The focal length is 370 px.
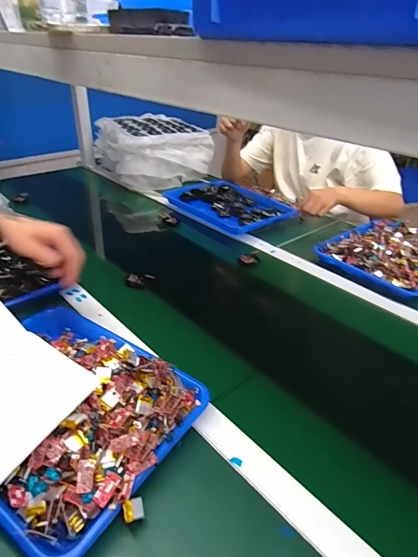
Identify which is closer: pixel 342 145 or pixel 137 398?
pixel 137 398

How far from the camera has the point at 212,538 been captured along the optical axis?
36.7cm

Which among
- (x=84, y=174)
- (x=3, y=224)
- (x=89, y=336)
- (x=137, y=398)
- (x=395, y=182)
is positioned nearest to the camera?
(x=137, y=398)

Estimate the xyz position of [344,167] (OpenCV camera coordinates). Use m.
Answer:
(0.390, -0.319, 1.074)

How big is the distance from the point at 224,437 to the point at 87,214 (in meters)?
1.104

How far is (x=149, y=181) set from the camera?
126.2 cm

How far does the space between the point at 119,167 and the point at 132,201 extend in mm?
107

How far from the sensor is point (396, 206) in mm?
1046

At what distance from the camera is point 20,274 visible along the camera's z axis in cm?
67.0

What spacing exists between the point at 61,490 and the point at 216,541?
160 millimetres

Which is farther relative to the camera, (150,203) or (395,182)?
(150,203)

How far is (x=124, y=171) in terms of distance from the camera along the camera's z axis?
115.5cm

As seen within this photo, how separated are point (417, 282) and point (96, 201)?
3.547ft

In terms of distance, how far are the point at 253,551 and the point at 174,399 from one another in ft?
0.552

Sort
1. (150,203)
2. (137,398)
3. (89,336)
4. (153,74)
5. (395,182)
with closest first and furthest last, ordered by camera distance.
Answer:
(153,74)
(137,398)
(89,336)
(395,182)
(150,203)

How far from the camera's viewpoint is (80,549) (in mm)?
338

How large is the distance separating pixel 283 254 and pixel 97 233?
2.675 feet

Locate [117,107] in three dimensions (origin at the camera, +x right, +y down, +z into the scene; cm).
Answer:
(-32.7, -61.0, 132.5)

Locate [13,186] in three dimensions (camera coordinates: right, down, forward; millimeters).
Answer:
(-644, -303, 1228)

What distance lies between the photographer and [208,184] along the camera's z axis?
1.128 meters

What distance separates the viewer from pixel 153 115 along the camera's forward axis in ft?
4.371

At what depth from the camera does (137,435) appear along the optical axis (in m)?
0.404

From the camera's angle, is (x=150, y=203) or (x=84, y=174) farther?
(x=84, y=174)
